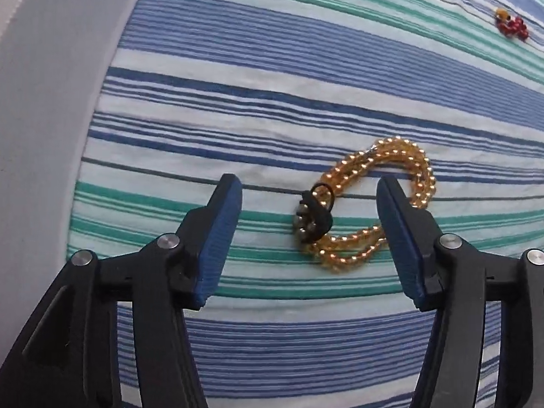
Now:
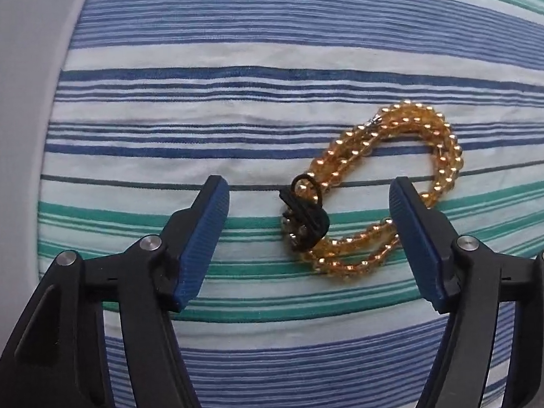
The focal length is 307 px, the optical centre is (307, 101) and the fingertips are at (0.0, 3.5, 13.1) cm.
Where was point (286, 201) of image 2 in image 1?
[306, 203]
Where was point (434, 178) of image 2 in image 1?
[411, 199]
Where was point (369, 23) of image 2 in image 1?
[375, 70]
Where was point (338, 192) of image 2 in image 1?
[339, 201]
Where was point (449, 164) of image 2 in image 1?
[424, 190]
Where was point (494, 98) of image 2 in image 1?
[466, 142]
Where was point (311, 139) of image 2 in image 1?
[323, 157]
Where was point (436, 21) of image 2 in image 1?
[429, 74]
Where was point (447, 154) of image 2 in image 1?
[424, 182]
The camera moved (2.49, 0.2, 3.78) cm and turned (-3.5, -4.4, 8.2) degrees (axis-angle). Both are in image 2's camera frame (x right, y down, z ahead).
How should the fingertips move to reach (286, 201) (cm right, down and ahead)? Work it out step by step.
In image 1: (306, 203)
Lens distortion: small
Corrected for the turn = (306, 203) rotated by (3.5, 4.4, -8.2) degrees = (342, 180)
Shift in x = 342 − 286 = 56 px
Pixels from centre = 342 − 307 = 35 px
Depth = (focal length × move right − pixels from centre × move ahead) ÷ shift = (307 × 2.49 − 35 × 3.78) ÷ 56 = (764.43 − 132.3) ÷ 56 = 632.13 ÷ 56 = 11.3 cm
Right of the camera = (x − centre x) × depth ÷ focal length = (286 − 307) × 11.3 ÷ 307 = -0.8 cm
Down from the camera = (y − centre y) × depth ÷ focal length = (201 − 101) × 11.3 ÷ 307 = 3.7 cm
Offset = (right, down, depth) − fingertips = (-0.8, 3.7, 11.3) − (0.0, 3.5, 13.1) = (-0.8, 0.2, -1.8) cm
Would closing now pinch that exact spot? yes
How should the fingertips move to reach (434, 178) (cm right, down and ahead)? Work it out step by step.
In image 1: (411, 199)
Lens distortion: too large to triangulate
Estimated depth ≈ 14.8 cm
Right of the camera ≈ 6.6 cm
Down from the camera ≈ 4.0 cm
Offset = (right, down, depth) − fingertips = (6.6, 4.0, 14.8) − (0.0, 3.5, 13.1) = (6.6, 0.5, 1.7) cm
Would closing now pinch that exact spot? no
